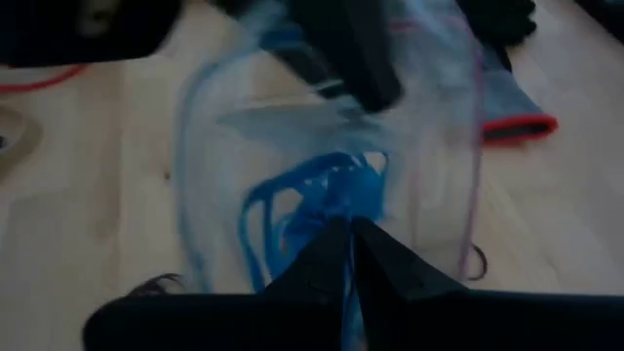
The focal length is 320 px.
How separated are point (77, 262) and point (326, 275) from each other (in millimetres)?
243

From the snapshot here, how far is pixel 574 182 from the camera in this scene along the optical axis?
0.257 meters

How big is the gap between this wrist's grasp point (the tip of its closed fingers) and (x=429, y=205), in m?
0.159

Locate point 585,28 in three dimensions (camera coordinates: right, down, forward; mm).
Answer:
(301, -166, 350)

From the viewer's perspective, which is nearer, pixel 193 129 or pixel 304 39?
pixel 304 39

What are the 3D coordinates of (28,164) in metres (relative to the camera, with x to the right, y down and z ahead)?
(-0.245, -0.011, 0.269)

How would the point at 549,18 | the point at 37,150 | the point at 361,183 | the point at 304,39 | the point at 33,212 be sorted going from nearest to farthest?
the point at 304,39, the point at 361,183, the point at 33,212, the point at 37,150, the point at 549,18

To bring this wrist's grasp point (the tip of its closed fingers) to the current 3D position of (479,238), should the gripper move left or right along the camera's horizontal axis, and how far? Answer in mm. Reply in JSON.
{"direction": "right", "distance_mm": 112}

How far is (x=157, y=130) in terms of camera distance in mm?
286

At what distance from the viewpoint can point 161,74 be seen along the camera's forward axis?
1.046 ft

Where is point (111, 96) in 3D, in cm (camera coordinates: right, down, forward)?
(-19.7, -7.9, 30.6)

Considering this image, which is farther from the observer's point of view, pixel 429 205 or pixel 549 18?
pixel 549 18

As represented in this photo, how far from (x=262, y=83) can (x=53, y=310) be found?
9.55 inches

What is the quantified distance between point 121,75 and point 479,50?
0.360m

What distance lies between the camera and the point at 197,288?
220 millimetres

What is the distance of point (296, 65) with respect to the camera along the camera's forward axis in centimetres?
7.1

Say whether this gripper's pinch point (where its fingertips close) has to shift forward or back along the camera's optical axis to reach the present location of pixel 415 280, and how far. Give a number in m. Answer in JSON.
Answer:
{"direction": "back", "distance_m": 0.046}

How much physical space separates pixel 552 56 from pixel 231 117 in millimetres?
335

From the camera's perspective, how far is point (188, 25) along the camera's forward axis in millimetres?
356

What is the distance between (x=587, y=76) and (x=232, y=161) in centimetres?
35.7

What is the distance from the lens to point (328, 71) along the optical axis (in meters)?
0.068

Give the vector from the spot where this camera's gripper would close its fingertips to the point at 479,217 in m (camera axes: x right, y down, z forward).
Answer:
(0.116, 0.013, 0.134)

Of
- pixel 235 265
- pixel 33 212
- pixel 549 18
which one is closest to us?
pixel 235 265

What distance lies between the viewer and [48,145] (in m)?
0.278

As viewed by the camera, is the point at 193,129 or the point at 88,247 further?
the point at 193,129

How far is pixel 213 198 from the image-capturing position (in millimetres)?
252
